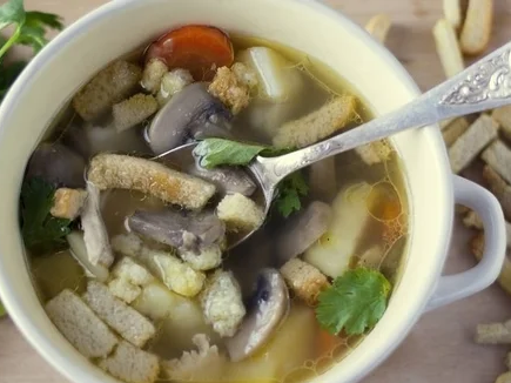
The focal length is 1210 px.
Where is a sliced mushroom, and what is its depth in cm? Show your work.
Pixel: (179, 228)
Edge pixels: (127, 222), (224, 234)
Span in the image = √((224 - 127)² + (234 - 222)²) = 98 px
True span ≈ 3.5 cm
Depth = focal length × true span / span in the image = 1210 × 3.5 / 98 = 43.2 cm
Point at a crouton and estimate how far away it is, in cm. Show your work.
Pixel: (149, 180)
Edge pixels: (91, 165), (212, 196)
Span in the image = √((212 - 91)² + (196 - 165)²) = 125 px
True span ≈ 4.4 cm
Depth = focal length × true span / span in the image = 1210 × 4.4 / 125 = 42.6 cm
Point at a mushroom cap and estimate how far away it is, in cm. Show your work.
Pixel: (260, 315)
Edge pixels: (237, 361), (280, 273)
Span in the image = √((280 - 237)² + (361 - 273)²) = 98 px
True span ≈ 3.5 cm
Depth = focal length × true span / span in the image = 1210 × 3.5 / 98 = 43.2 cm
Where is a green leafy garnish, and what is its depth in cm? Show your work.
Pixel: (354, 302)
Edge pixels: (321, 326), (385, 277)
Span in the image = √((385 - 321)² + (326 - 277)²) = 81 px
True span ≈ 2.8 cm
Depth = focal length × true span / span in the image = 1210 × 2.8 / 81 = 41.8 cm
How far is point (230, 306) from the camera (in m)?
0.427
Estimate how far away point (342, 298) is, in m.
0.422
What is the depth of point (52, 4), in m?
0.505
